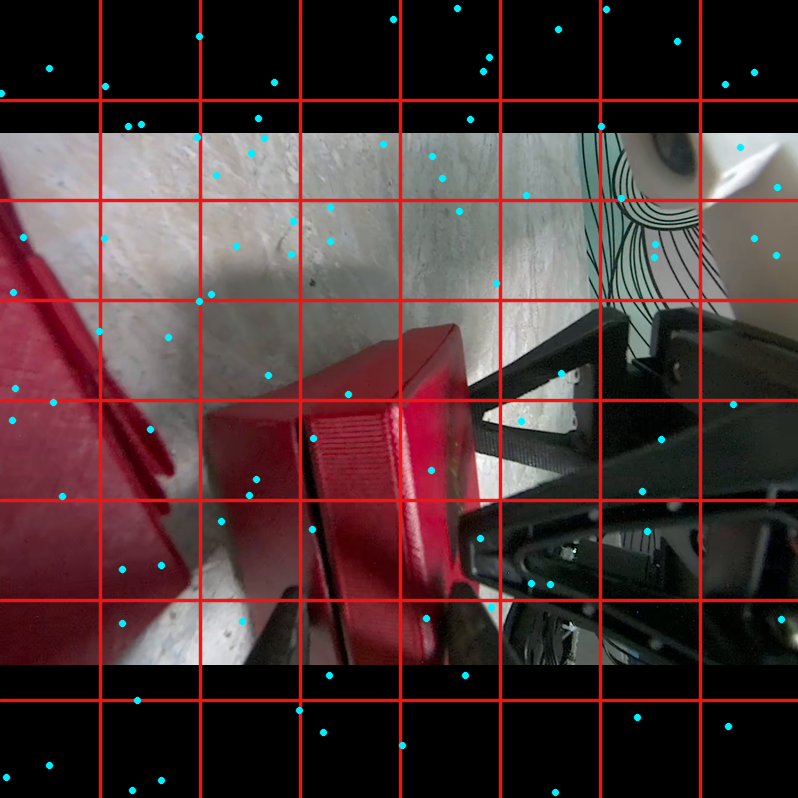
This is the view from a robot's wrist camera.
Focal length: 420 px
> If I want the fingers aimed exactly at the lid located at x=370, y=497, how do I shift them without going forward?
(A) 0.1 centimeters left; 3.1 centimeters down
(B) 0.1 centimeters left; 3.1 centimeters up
B
